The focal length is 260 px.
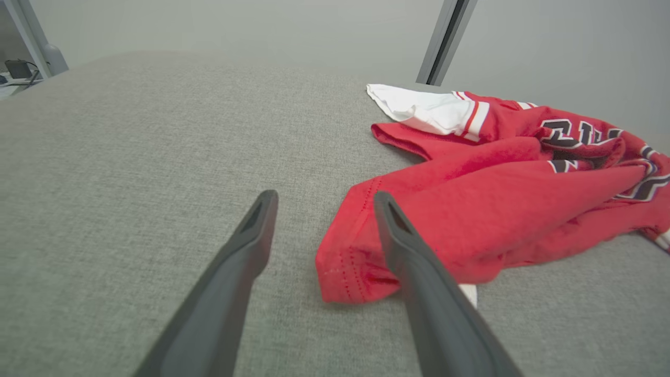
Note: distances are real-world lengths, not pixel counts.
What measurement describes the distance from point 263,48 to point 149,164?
0.558 m

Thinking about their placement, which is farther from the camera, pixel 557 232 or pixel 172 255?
pixel 557 232

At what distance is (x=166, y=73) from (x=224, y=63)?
0.076 meters

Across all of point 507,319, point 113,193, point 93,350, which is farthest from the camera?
point 113,193

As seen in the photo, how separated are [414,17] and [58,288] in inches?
27.55

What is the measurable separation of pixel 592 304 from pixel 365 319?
0.135 meters

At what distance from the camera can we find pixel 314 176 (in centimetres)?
18.7

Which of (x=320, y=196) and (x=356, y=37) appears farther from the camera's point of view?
(x=356, y=37)

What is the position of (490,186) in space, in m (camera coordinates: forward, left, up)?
(0.150, -0.091, -0.004)

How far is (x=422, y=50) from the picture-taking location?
0.624 metres

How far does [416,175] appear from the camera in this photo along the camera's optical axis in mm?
176

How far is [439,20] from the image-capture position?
58.6 cm

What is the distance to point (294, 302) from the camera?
12.5 cm

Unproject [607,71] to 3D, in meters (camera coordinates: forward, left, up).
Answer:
(0.622, -0.693, 0.275)

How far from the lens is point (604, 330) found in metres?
0.132

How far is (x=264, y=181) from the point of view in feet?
0.581

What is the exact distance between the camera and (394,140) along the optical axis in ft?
0.729

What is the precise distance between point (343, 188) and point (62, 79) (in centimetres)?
35.4

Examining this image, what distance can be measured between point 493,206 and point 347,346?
106mm

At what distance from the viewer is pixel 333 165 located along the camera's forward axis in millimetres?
198

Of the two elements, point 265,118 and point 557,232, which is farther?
point 265,118

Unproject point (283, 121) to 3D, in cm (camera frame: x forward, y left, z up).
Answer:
(23.9, 4.9, 5.4)

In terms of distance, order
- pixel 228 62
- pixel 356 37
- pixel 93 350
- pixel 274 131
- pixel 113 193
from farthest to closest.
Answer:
pixel 356 37 > pixel 228 62 > pixel 274 131 > pixel 113 193 > pixel 93 350
